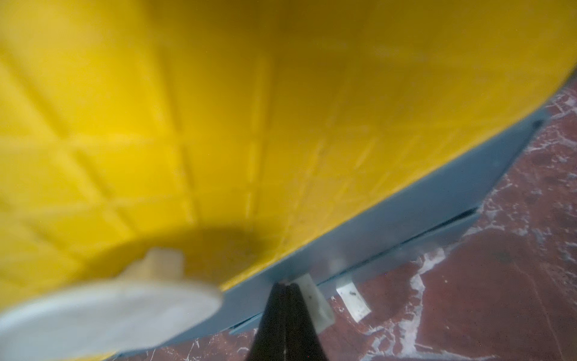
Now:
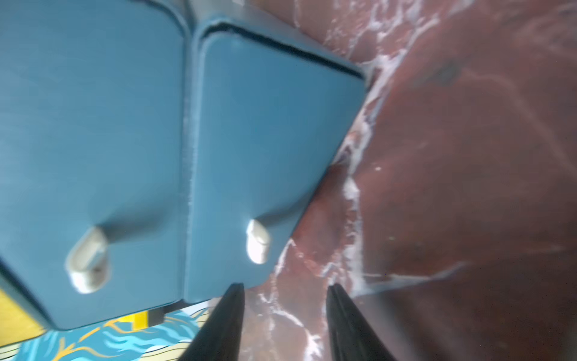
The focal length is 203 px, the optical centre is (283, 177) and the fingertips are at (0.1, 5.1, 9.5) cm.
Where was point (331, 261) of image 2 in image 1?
[382, 326]
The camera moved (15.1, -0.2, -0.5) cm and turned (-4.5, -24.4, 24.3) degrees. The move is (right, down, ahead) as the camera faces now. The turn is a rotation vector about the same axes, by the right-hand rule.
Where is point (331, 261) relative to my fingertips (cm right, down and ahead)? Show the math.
In image 1: (382, 326)
Lens distortion: small
Corrected for the turn = (382, 326) rotated by (4.5, 24.4, -24.3) degrees = (601, 270)
Shift in x = 601 - 331 = 270 px
Pixels from centre = 601 - 283 = 318 px
Depth = (focal length × move right - pixels from centre × move ahead) / shift = (203 × 15.1 - 318 × (-0.5)) / 270 = (3065.3 - (-159)) / 270 = 3224.3 / 270 = 11.9 cm
Right of the camera ≈ 2.9 cm
Down from the camera ≈ 4.7 cm
Offset = (right, down, depth) - fingertips = (2.9, 4.7, 11.9) - (0.1, 5.1, 9.5) = (2.8, -0.4, 2.4) cm
Between the fingers? no
